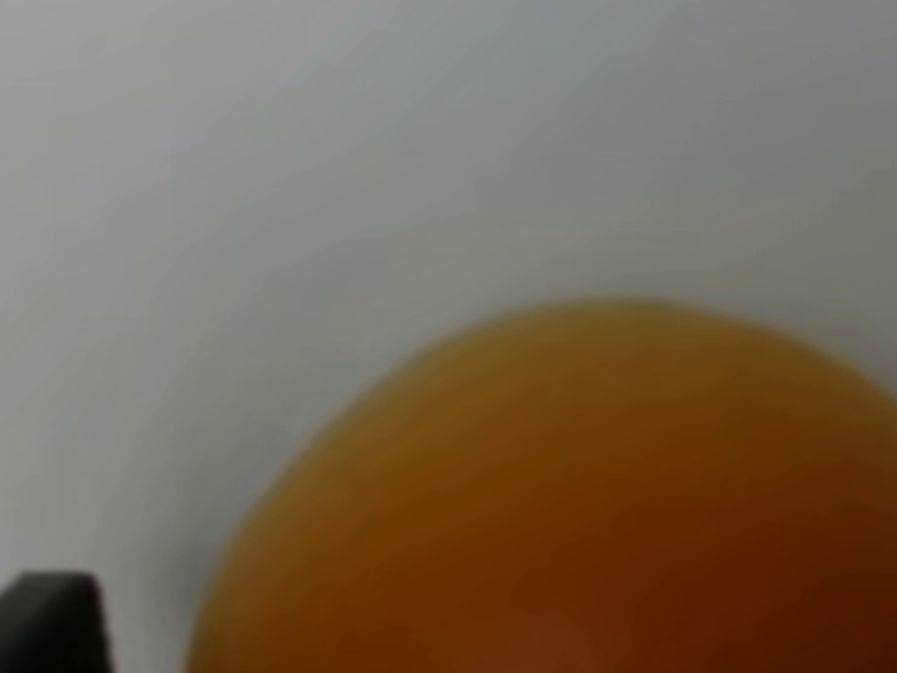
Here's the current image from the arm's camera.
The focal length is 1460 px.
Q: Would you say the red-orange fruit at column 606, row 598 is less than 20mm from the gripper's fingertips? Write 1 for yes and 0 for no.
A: 0
